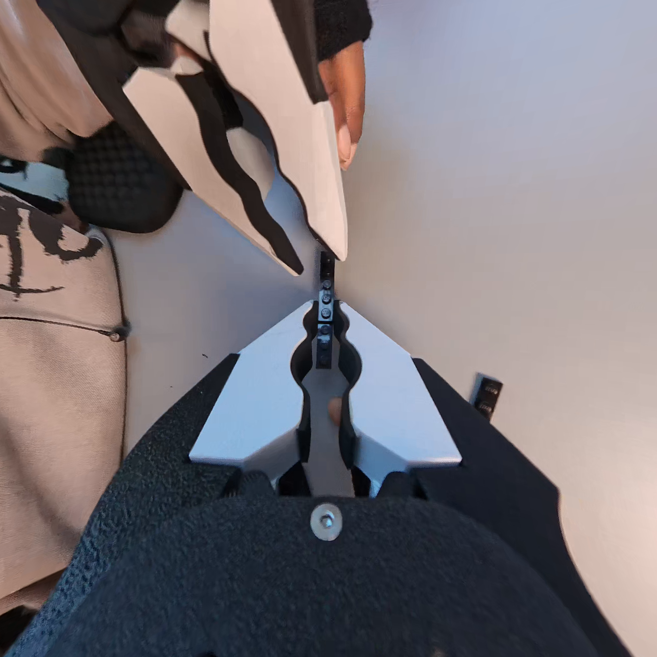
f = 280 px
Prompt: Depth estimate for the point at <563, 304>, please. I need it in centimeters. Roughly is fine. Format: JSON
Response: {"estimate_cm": 11}

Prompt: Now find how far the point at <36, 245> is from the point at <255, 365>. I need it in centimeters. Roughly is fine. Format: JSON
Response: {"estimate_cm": 25}

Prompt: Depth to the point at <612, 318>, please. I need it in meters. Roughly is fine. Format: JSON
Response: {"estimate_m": 0.11}

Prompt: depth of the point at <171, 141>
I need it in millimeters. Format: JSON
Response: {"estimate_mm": 116}

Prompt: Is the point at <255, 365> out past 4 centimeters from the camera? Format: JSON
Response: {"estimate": true}

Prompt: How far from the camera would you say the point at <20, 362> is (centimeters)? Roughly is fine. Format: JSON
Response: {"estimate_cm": 19}

